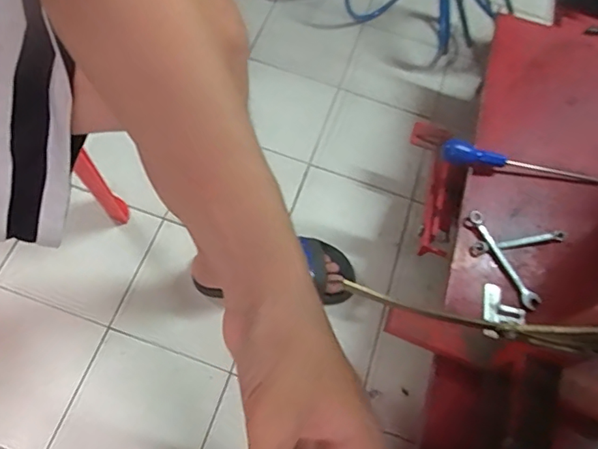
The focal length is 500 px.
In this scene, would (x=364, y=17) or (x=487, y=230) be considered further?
(x=364, y=17)

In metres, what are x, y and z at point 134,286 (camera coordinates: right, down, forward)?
(-0.263, 0.100, 0.790)

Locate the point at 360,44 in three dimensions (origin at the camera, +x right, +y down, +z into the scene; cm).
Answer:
(12.7, -37.4, 104.4)

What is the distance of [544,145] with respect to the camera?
82.1 cm

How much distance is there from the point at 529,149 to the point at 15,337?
33.78 inches

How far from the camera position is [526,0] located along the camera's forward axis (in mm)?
1193

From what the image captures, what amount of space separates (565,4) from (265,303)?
91.4 centimetres

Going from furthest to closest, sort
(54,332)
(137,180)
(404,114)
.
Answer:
(404,114)
(137,180)
(54,332)

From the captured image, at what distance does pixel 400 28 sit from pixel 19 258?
87.5 centimetres

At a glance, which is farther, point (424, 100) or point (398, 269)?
point (424, 100)

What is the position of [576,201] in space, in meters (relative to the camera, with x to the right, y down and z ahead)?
(0.396, -0.033, 0.728)

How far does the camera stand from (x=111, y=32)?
0.273 metres

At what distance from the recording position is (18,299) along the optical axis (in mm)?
758

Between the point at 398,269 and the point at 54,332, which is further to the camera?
the point at 398,269

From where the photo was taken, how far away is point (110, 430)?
27.55 inches

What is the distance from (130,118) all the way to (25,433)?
0.599 m

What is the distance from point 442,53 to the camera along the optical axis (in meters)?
1.050

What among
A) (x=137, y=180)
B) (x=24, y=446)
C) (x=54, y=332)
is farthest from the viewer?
(x=137, y=180)

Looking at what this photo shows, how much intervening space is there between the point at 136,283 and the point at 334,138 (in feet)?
1.497

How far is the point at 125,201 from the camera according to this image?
0.836m

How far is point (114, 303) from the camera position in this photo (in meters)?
0.777

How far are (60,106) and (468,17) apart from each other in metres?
0.889

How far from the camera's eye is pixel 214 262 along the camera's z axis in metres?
0.266
